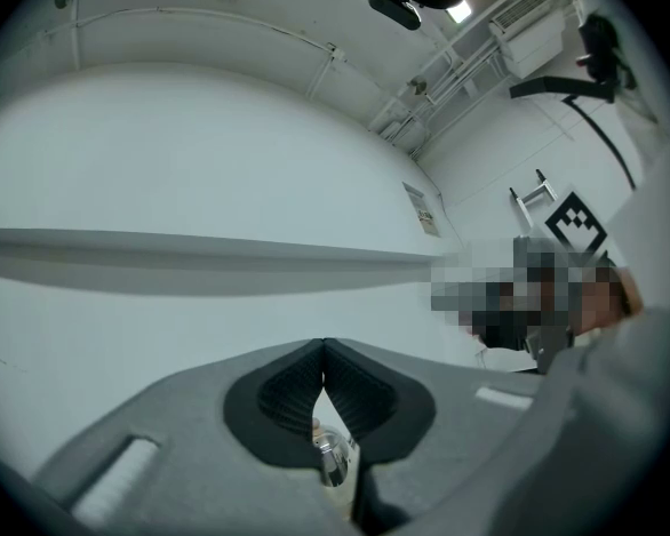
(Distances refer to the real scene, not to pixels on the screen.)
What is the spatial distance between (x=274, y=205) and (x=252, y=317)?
1.373 ft

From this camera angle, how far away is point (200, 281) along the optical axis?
19.75 inches

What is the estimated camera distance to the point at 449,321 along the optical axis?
4.444ft

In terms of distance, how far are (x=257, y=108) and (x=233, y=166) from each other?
0.60 meters

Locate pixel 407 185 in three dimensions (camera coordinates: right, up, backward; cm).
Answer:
(70.3, 78.0, -149.2)

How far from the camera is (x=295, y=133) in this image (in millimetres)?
828

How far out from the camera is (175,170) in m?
0.40

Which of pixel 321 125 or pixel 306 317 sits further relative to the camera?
pixel 321 125

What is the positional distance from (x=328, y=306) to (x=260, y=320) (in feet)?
0.99

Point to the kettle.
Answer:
(332, 454)

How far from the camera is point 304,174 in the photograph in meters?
0.74

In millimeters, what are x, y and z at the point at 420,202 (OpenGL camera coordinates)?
(856, 641, -1569)

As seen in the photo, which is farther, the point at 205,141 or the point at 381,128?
the point at 381,128

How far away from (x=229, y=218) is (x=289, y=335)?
18.40 inches

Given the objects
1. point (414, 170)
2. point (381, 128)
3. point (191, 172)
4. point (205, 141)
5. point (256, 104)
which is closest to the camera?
point (191, 172)

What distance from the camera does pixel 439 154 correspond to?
191.5cm

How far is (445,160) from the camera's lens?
1865 mm

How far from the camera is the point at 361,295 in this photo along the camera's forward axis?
0.90 metres
